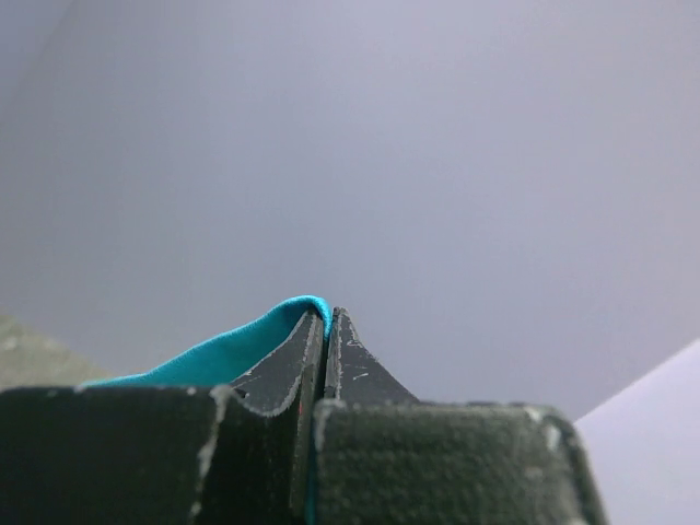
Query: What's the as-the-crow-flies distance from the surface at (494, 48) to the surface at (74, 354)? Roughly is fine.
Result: 848 mm
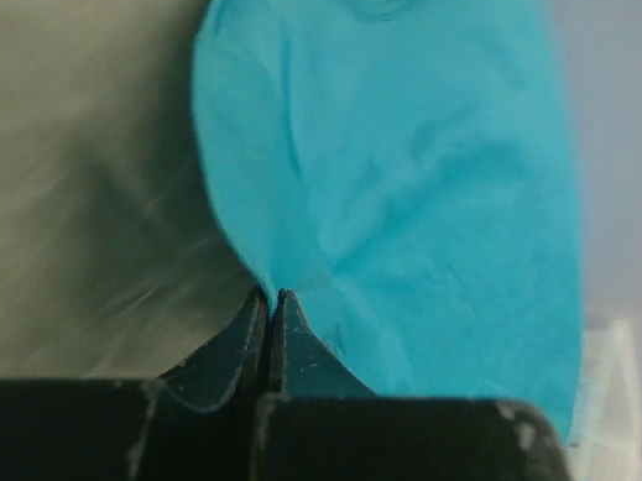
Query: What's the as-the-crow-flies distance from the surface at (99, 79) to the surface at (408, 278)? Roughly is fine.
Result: 244 mm
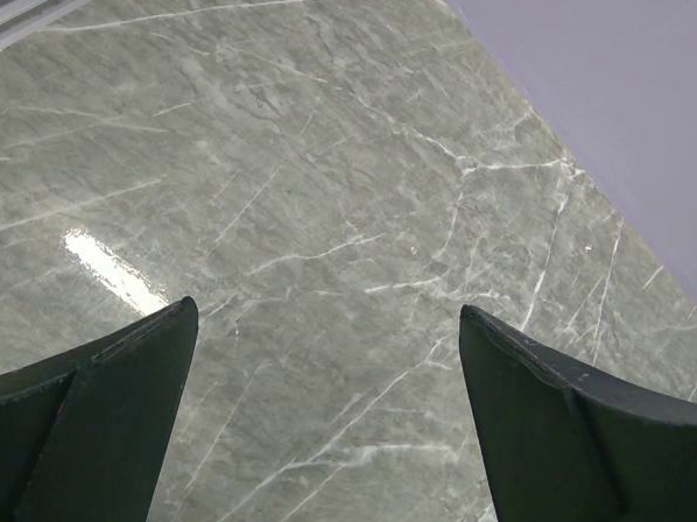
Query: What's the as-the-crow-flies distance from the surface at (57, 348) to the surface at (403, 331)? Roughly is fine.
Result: 259 mm
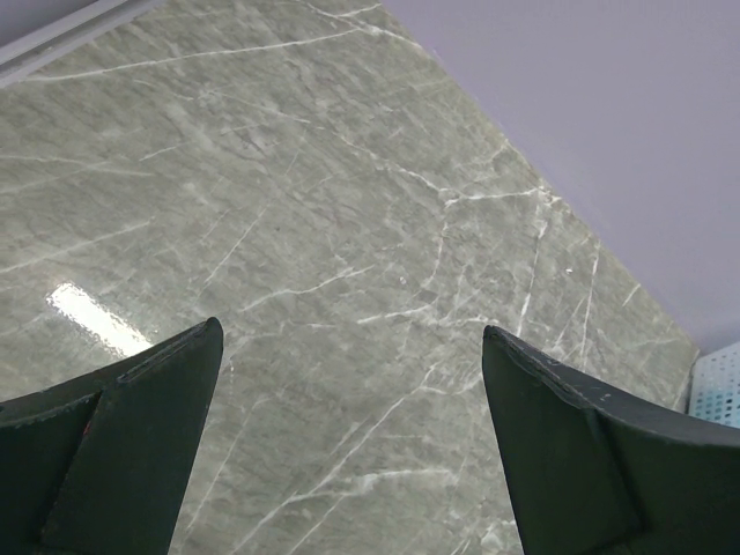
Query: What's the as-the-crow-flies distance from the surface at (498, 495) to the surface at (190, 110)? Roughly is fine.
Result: 439 mm
